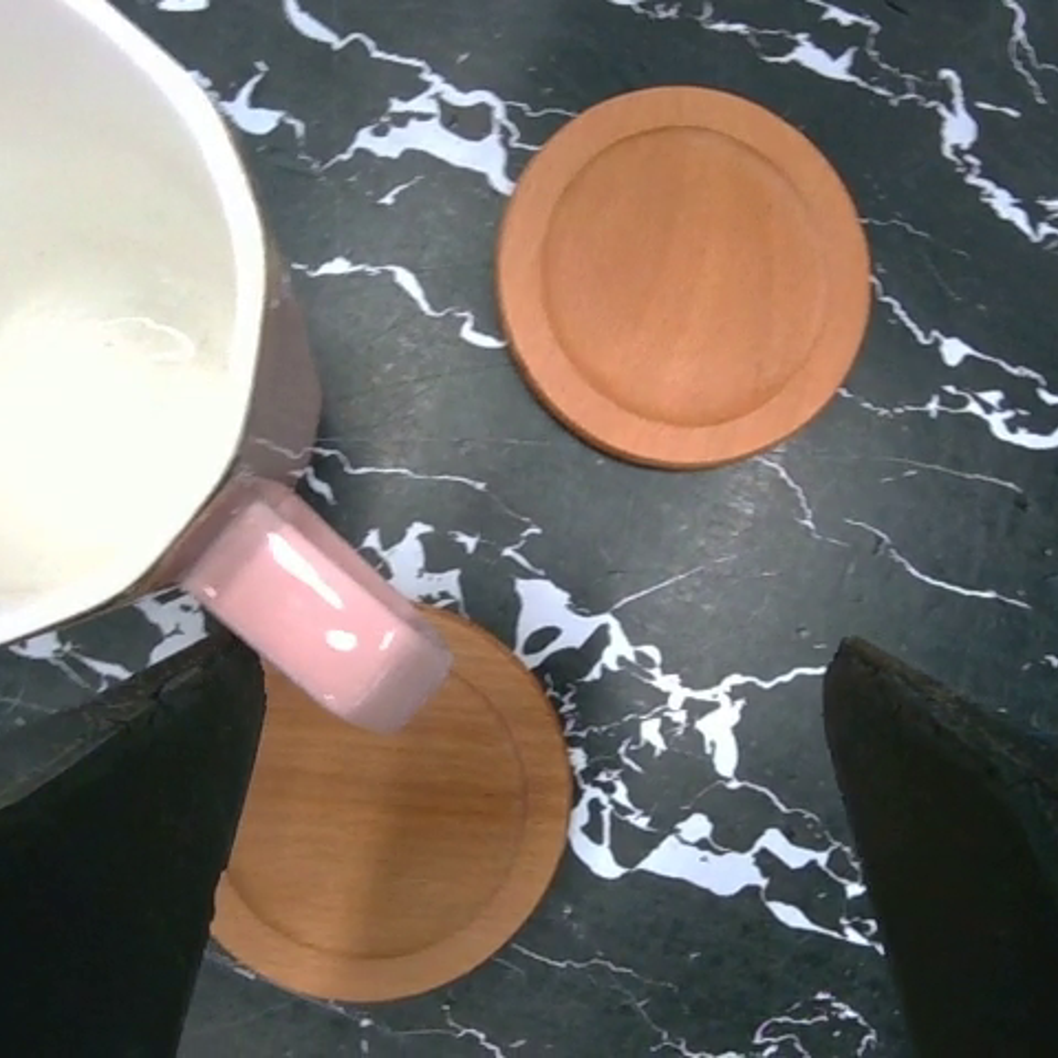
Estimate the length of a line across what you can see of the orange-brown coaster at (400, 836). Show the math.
Physical span ≈ 8.9 cm
Opposite edges: (358, 1001), (452, 613)
Apparent span = √((452 - 358)² + (1001 - 613)²) = 399 px
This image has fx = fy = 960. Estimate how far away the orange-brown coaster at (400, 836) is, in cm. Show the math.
Distance = focal length × physical span / apparent span = 960 × 8.9 / 399 = 21.4 cm
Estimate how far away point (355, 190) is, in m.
0.219
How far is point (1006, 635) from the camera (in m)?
0.241
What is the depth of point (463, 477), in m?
0.222
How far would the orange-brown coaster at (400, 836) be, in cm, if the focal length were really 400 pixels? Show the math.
Distance = focal length × physical span / apparent span = 400 × 8.9 / 399 = 8.9 cm
